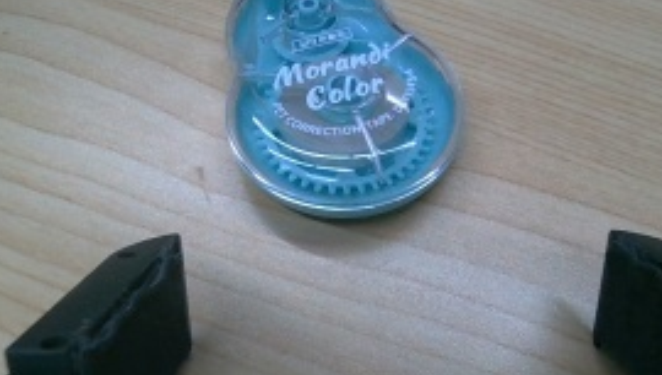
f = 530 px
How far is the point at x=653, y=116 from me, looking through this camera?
13.0 cm.
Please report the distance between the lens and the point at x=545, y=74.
13.8 cm.
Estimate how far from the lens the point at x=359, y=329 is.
10.2 cm.
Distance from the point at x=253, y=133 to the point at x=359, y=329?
4.8 cm.
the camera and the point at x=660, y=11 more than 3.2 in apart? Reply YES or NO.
YES.
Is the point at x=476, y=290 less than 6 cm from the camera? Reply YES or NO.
NO.
